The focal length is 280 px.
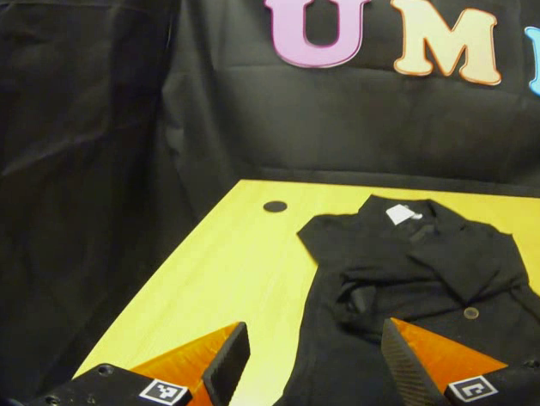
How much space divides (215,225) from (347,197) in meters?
0.304

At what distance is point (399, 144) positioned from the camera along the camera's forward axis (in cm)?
71.1

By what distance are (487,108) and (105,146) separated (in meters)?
1.027

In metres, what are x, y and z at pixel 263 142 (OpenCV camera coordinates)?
(-0.022, -0.215, 0.837)

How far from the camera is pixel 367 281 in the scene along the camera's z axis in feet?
0.992

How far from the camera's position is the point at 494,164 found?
25.20 inches

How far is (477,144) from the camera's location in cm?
62.7

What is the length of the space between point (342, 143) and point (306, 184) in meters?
0.203

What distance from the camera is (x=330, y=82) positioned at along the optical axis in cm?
68.3

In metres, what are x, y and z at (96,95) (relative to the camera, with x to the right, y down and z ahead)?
(-0.404, -0.265, 0.475)

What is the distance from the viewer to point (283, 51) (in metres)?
0.677

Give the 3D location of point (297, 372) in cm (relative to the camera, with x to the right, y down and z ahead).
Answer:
(2.0, 19.8, 22.8)

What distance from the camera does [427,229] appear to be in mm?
451

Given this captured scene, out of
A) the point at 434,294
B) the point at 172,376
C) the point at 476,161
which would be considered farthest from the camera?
the point at 476,161

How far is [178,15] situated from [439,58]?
2.767ft

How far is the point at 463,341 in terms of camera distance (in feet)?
0.689

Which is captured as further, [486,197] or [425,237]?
[486,197]

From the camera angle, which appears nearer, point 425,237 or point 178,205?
point 425,237

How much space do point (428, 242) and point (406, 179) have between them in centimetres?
41.2

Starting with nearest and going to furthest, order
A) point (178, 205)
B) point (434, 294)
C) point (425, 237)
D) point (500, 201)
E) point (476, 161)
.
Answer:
1. point (434, 294)
2. point (425, 237)
3. point (500, 201)
4. point (476, 161)
5. point (178, 205)

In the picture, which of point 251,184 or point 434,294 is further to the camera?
point 251,184

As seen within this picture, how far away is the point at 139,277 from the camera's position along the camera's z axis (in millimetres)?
668

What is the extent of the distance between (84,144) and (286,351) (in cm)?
56.2
